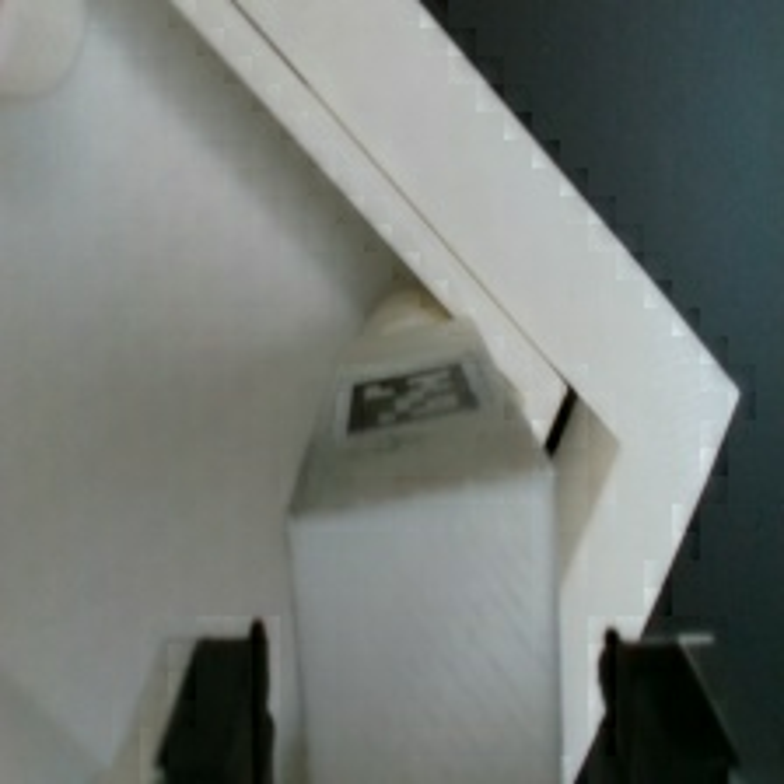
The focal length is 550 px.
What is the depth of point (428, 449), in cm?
6.8
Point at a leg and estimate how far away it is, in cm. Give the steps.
Location: (421, 526)
Opposite edges: (292, 542), (554, 535)
Apparent span = √((554 − 292)² + (542 − 535)²) = 262 px
True span ≈ 3.2 cm
Depth = focal length × true span / apparent span = 550 × 3.2 / 262 = 6.7 cm
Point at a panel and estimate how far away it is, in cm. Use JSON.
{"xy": [176, 351], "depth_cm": 15.0}
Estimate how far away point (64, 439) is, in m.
0.153
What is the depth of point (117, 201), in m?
0.145
